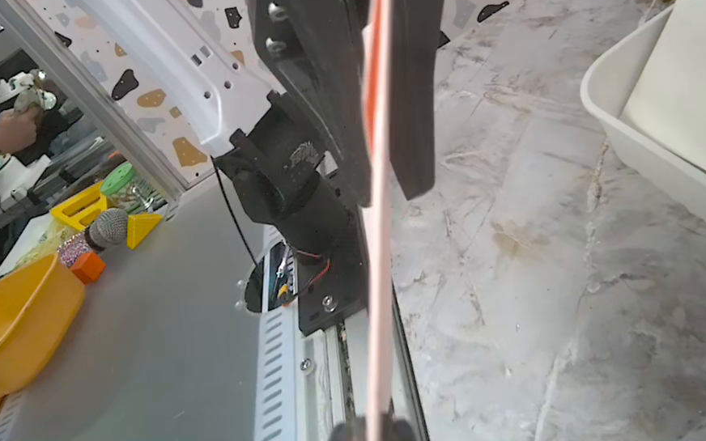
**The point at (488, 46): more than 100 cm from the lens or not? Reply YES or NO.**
NO

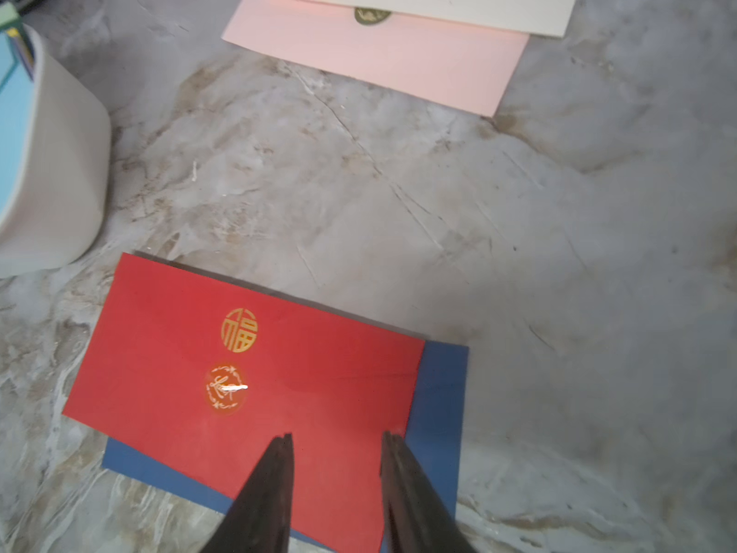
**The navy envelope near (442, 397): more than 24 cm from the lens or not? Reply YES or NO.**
NO

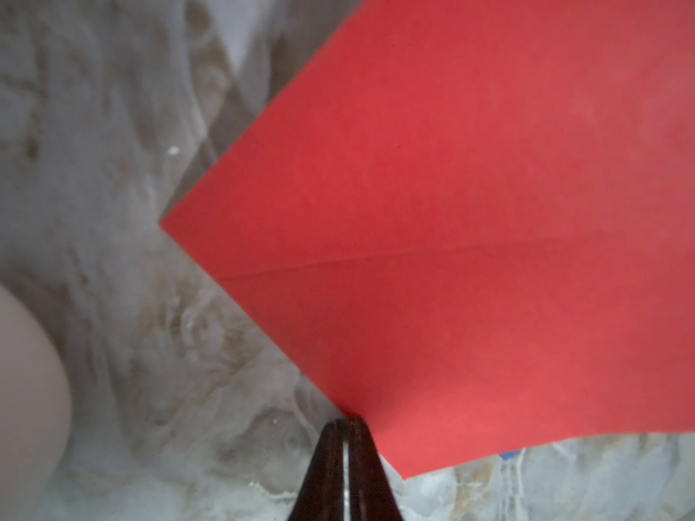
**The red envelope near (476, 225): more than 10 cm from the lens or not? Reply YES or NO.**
NO

